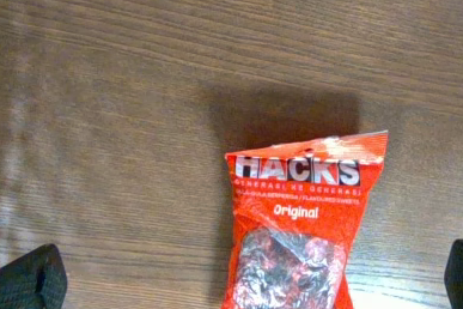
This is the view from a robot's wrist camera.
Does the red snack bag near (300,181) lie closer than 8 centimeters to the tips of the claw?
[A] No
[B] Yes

A

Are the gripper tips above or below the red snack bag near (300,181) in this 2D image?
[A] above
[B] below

B

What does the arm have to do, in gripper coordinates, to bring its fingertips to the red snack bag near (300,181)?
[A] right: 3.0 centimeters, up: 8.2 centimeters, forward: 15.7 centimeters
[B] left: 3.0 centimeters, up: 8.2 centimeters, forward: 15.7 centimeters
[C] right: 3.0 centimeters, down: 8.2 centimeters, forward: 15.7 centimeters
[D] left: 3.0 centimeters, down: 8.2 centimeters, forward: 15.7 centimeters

C

